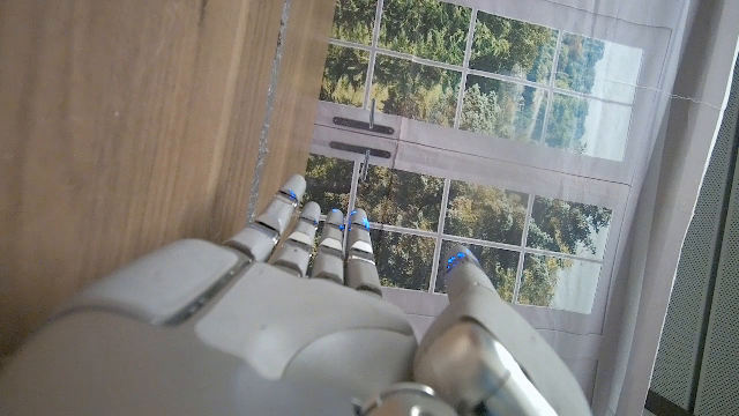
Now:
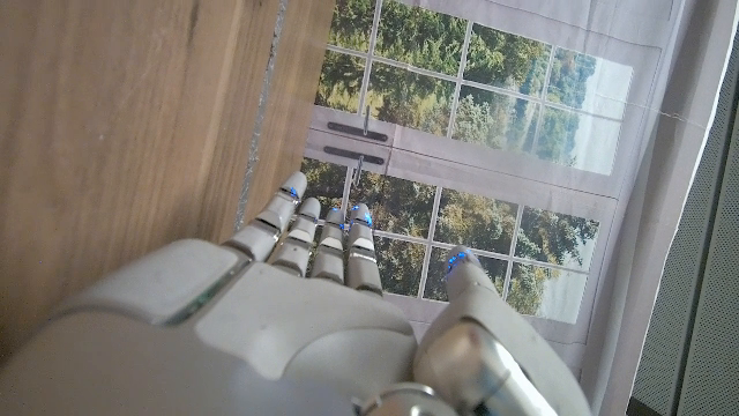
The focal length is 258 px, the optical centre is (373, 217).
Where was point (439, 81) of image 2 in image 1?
[444, 71]
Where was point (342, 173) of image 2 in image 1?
[349, 168]
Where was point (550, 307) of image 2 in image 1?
[563, 298]
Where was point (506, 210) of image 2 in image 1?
[516, 201]
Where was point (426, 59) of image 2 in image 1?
[431, 49]
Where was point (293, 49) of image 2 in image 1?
[299, 39]
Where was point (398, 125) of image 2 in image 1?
[404, 117]
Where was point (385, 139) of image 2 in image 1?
[391, 132]
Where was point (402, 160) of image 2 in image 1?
[409, 152]
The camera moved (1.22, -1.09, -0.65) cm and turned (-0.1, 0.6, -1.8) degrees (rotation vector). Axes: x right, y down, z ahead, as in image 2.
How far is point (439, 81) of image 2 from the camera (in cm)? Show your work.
Same point in image 1: (444, 71)
Lens distortion: small, but non-square pixels can throw off triangulation
Depth by eye ≈ 54.0 cm
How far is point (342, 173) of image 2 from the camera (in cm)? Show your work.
Same point in image 1: (349, 168)
Lens distortion: small
With the camera's turn undone = (349, 168) rotated by (0.1, -0.6, 1.8) degrees = (348, 167)
Parallax in x = 348 − 342 = 6 px, too small to triangulate
Depth by eye ≈ 54.2 cm
